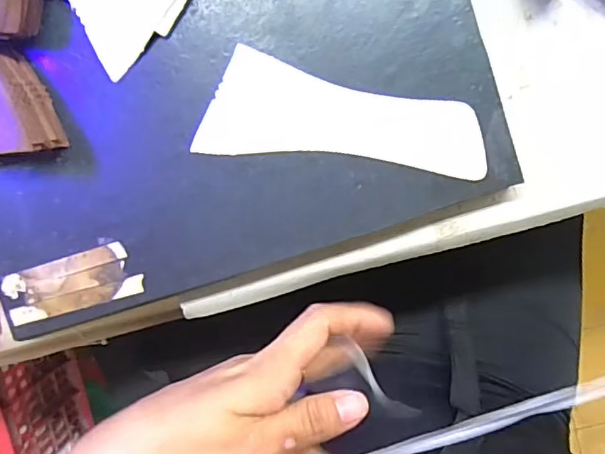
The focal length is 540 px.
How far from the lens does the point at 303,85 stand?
29.7 cm

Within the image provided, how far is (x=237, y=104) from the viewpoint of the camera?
298 millimetres

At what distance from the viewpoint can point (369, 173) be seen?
0.984 feet

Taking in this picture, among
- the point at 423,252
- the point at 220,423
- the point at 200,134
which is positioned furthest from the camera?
the point at 423,252

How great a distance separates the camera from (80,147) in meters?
0.305

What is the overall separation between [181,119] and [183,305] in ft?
0.377

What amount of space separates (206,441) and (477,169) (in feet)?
0.642

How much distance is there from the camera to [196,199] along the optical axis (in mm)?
304

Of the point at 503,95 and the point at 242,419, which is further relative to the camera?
the point at 503,95

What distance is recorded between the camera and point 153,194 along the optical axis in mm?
305

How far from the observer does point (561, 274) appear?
55.4 cm

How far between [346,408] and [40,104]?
22.9 centimetres

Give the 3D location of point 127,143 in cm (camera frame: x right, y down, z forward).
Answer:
(-9.9, -4.7, 30.3)

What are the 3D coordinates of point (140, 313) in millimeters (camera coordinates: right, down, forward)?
(-102, 54, 338)

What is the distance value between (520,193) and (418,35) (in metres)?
0.110

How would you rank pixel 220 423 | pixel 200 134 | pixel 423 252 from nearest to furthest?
pixel 220 423 → pixel 200 134 → pixel 423 252

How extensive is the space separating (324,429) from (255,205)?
127 millimetres

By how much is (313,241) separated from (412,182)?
0.211 feet

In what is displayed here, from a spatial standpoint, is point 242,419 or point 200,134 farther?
point 200,134

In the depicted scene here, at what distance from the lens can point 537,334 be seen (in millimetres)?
477

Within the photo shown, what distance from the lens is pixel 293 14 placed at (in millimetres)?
294

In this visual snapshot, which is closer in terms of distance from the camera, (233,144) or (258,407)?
(258,407)

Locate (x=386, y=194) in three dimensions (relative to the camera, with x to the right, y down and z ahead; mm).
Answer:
(47, -18, 300)
